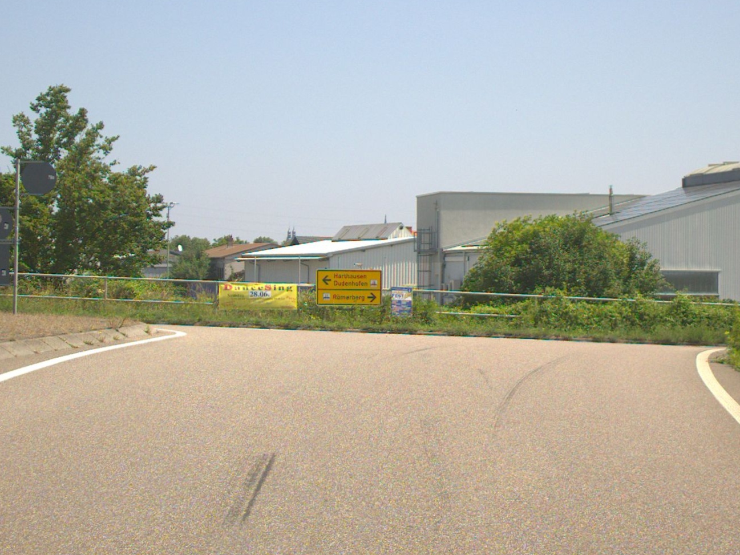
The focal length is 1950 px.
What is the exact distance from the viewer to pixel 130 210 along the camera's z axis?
54738 millimetres

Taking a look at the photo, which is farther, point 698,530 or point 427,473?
point 427,473

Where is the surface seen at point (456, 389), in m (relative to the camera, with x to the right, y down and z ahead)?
(0.80, 1.02, 18.00)

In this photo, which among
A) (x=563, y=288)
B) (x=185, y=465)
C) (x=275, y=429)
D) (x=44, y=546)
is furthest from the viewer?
(x=563, y=288)

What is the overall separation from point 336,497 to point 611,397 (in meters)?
7.91

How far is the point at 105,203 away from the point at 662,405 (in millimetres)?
38701

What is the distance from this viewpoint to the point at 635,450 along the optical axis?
44.6 ft

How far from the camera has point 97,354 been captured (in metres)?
21.3

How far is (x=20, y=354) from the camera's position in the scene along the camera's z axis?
20135mm

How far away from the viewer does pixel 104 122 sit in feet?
183

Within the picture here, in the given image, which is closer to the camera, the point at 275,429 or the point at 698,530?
the point at 698,530

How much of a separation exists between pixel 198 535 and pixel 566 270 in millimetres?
56853

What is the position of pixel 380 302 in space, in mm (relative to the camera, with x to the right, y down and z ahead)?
(300, 668, 53997)

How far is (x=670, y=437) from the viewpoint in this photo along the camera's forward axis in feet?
47.9

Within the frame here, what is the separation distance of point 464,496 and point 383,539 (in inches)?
62.2

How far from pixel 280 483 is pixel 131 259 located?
151ft

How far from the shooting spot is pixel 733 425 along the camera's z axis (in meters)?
15.8

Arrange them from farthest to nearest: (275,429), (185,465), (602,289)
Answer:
(602,289), (275,429), (185,465)

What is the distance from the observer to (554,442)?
13652mm

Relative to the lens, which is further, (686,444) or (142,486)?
(686,444)

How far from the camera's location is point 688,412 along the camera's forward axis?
17.0 meters

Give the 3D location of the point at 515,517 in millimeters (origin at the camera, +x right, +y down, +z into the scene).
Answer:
(758, 1245, 10220)

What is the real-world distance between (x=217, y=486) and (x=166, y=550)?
2.00m
